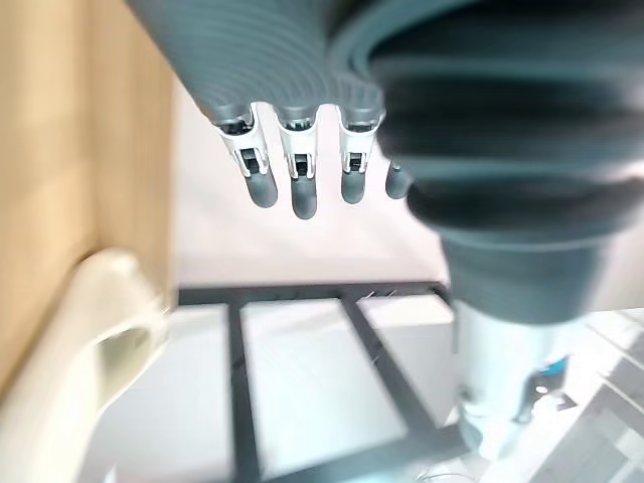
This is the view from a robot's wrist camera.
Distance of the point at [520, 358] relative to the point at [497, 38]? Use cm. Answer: 6.7 cm.
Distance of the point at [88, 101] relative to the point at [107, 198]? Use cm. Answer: 7.4 cm.
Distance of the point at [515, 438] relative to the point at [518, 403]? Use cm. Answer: 7.2 cm.
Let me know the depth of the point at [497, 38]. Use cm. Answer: 3.5 cm.
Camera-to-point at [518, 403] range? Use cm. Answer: 8.4 cm.
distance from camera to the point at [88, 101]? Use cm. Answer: 21.5 cm.
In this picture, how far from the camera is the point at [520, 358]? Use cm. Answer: 7.1 cm.
